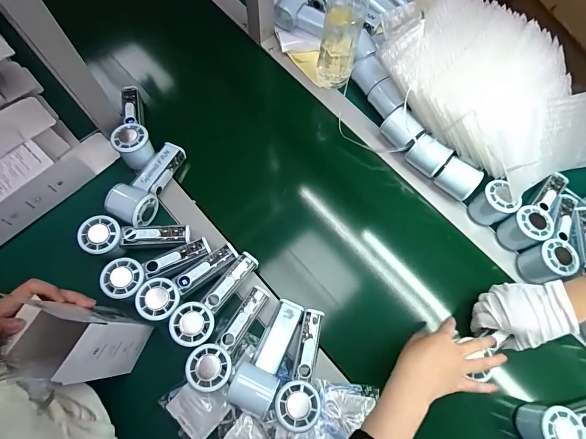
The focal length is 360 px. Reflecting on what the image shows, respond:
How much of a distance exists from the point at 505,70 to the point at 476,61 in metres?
0.04

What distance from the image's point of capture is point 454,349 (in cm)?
43.4

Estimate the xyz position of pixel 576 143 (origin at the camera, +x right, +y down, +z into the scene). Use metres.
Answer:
(0.485, -0.130, 0.608)

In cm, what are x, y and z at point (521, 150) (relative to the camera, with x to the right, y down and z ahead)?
(34.1, -10.3, 53.2)

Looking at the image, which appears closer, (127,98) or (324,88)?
(127,98)

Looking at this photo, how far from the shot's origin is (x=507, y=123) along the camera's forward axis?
20.28 inches

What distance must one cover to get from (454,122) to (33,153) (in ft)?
2.10

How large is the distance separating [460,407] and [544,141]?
18.37 inches

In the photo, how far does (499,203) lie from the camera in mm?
554

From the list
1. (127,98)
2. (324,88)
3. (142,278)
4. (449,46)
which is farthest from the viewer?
(324,88)

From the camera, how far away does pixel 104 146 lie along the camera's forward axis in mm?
633

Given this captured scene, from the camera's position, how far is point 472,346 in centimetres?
45.2

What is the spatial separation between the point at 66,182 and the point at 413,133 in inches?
22.66

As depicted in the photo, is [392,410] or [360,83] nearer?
[392,410]

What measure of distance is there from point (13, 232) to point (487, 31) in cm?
80.5

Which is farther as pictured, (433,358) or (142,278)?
(142,278)

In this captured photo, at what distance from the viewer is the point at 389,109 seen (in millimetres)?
639

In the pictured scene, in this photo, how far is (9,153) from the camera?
1.742 feet

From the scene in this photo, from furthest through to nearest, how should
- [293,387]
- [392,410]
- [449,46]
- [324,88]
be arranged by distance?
[324,88] > [449,46] > [293,387] > [392,410]

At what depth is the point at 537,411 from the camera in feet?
1.62

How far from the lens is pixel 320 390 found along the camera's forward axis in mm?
505

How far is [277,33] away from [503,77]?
1.367 feet

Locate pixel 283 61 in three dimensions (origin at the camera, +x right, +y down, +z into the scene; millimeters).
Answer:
(-18, -314, 707)
